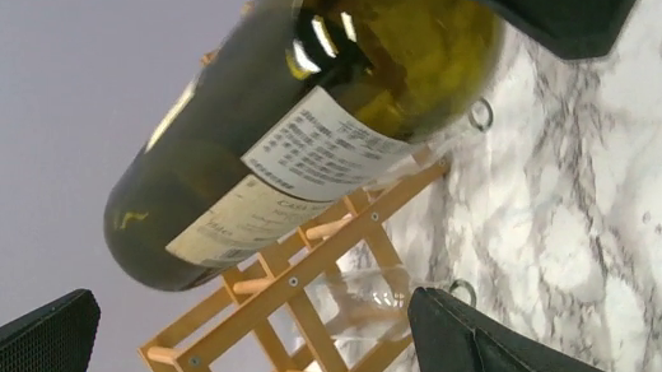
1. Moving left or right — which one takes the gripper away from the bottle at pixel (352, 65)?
left
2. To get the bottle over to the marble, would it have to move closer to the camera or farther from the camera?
farther
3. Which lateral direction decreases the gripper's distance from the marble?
right
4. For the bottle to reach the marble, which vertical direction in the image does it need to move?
down
